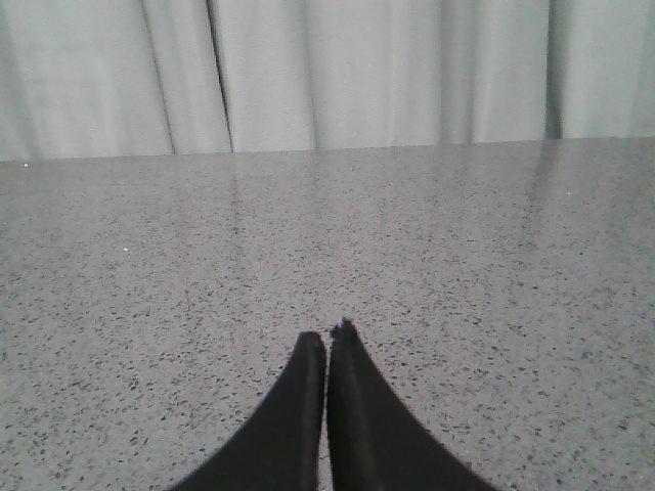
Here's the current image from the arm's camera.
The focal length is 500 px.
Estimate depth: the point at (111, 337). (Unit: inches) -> 11.1 inches.
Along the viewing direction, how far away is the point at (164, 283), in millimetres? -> 335 millimetres.
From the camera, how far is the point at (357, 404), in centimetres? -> 8.3 centimetres.
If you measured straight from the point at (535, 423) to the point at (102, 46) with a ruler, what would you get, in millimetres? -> 550 millimetres.
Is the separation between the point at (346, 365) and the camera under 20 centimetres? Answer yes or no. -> Yes.
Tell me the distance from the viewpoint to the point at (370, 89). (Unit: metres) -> 0.612 metres.
